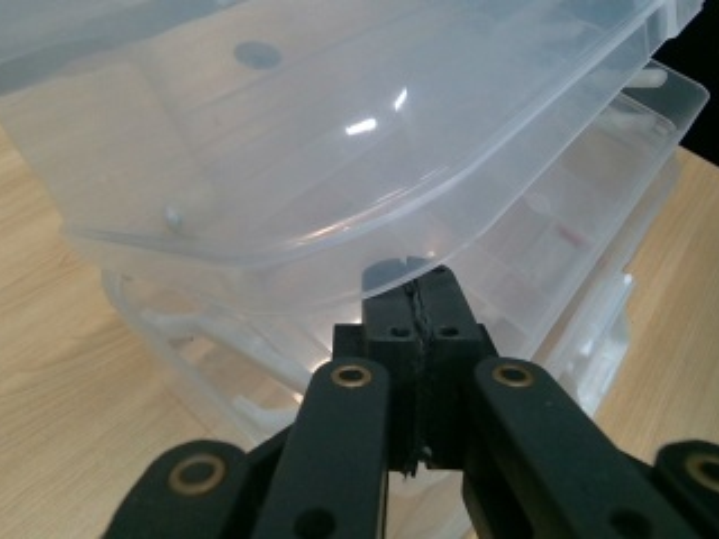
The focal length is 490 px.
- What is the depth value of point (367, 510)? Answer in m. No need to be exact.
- It's roughly 0.05 m from the lens.
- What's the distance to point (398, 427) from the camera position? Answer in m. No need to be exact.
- The depth is 0.08 m.
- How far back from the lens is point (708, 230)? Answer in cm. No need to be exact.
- Estimated at 44 cm.
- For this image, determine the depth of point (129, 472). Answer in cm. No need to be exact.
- Close to 25 cm.
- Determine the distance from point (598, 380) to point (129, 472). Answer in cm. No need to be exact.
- roughly 26 cm
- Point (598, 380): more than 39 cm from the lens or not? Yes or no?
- No
